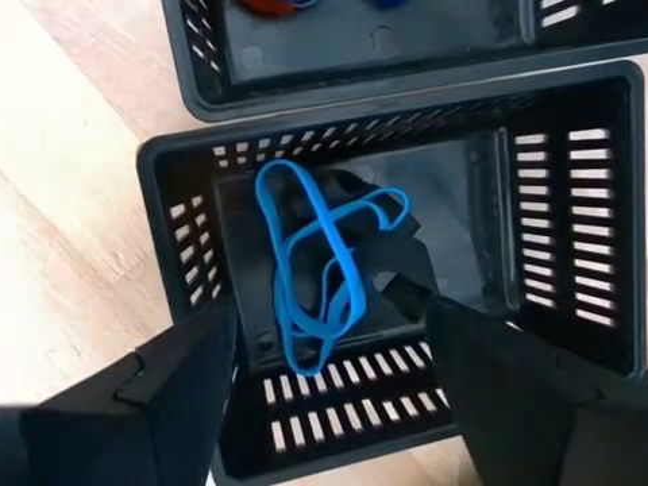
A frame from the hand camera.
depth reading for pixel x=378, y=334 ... 19.7 centimeters.
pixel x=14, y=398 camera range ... 17.0 centimeters.
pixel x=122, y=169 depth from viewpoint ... 16.3 centimeters.
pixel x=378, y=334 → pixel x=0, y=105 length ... 17.4 centimeters.
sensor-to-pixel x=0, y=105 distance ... 15.0 centimeters.
